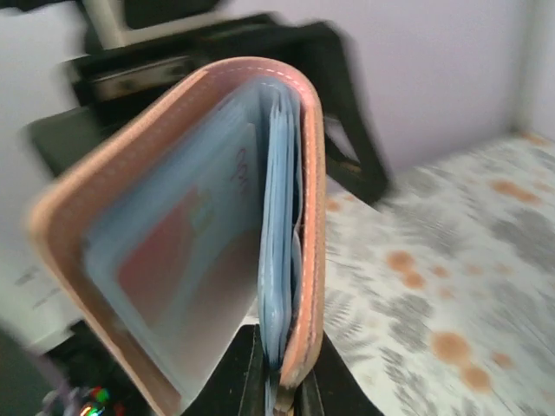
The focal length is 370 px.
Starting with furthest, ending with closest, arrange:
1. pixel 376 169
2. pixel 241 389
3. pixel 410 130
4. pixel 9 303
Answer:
1. pixel 410 130
2. pixel 9 303
3. pixel 376 169
4. pixel 241 389

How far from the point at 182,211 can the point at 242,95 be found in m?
0.03

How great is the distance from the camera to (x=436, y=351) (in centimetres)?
42.9

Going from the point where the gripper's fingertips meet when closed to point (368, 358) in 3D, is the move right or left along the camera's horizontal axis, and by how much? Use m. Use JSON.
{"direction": "right", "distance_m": 0.107}

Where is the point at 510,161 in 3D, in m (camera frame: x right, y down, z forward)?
(0.421, -0.084, 0.668)

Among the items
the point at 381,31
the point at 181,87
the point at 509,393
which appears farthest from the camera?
the point at 381,31

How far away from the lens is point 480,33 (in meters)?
0.63

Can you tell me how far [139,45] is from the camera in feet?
0.51

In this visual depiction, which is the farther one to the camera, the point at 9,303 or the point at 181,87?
the point at 9,303

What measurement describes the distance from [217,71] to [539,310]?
501 millimetres

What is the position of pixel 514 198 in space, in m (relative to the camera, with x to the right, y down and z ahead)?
(0.383, -0.016, 0.595)

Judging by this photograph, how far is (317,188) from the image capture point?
0.08m

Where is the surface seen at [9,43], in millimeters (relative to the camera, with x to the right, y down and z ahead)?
(-369, -227, 511)

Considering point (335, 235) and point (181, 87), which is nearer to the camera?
point (181, 87)

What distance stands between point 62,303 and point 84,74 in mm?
302

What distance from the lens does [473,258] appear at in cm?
52.0

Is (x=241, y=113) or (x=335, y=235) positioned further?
(x=335, y=235)

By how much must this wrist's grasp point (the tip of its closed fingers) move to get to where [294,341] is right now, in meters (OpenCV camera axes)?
(0.001, -0.010, -0.027)

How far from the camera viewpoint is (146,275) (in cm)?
8.7

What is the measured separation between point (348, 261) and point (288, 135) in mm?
505

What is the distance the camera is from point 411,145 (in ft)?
2.40

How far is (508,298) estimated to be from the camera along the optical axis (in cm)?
46.0

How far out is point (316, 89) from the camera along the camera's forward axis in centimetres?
17.0

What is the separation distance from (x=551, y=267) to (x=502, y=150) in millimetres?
297

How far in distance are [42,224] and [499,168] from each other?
0.74 m

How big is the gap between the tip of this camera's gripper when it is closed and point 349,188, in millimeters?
96

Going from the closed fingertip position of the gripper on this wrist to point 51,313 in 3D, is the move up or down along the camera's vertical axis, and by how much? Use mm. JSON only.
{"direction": "down", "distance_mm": 68}
